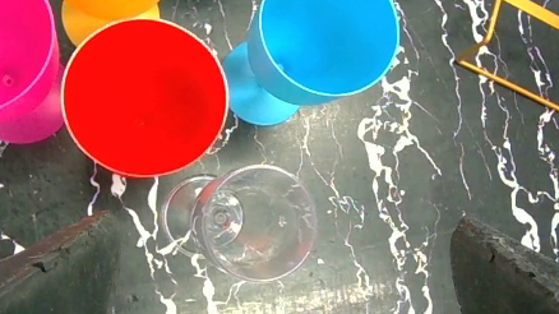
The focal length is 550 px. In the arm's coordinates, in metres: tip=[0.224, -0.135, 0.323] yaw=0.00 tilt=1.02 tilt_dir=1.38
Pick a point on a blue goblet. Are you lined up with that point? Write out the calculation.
Blue goblet: at (315, 55)
Spot straight below the gripper: (176, 224)
Gap right in the image ≈ 0.089 m
Gap up in the image ≈ 0.123 m
Image right, in the arm's axes = (cos(yaw), sin(yaw)) = (cos(0.00), sin(0.00)) = (1.000, 0.000)
Image up, in the arm's axes = (-sin(yaw), cos(yaw)) = (0.000, 1.000)
Move = gap right × image right + gap up × image up = 0.089 × (1.000, 0.000) + 0.123 × (0.000, 1.000) = (0.089, 0.123) m
Target = tip + move = (0.224, -0.135) + (0.089, 0.123) = (0.313, -0.012) m
Length of the move = √(0.089² + 0.123²) = 0.152 m
Lined up (within 0.02 m)? 0.152 ≥ 0.02, so no
